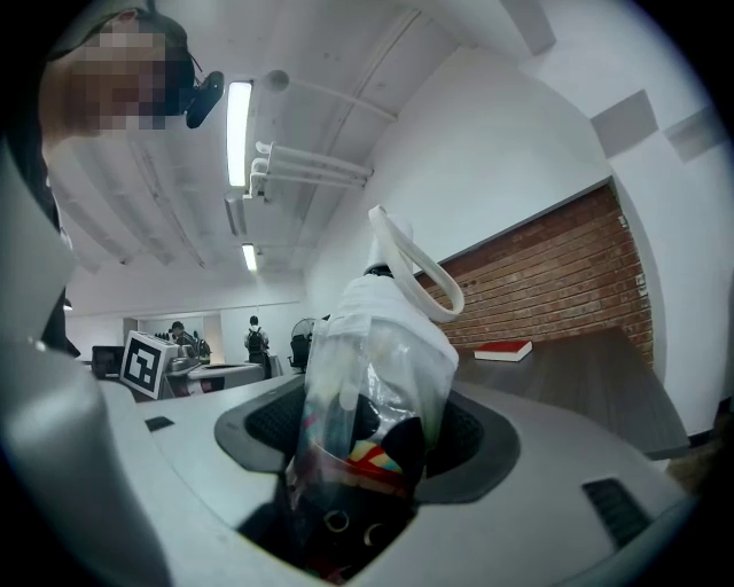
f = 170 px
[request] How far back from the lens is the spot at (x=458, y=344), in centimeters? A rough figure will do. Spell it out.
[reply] one hundred thirty-four centimetres
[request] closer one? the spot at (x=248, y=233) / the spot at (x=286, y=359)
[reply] the spot at (x=248, y=233)
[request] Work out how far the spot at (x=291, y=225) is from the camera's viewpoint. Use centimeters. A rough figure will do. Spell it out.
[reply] three hundred twenty-nine centimetres
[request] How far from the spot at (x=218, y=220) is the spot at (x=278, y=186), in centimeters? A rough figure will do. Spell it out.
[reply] one hundred sixty-six centimetres
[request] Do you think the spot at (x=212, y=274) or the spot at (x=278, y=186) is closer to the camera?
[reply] the spot at (x=278, y=186)
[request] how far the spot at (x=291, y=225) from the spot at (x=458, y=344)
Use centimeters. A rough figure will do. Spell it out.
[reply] three hundred fifty-one centimetres
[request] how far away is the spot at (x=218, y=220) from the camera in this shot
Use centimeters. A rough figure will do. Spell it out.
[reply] two hundred seventy-three centimetres
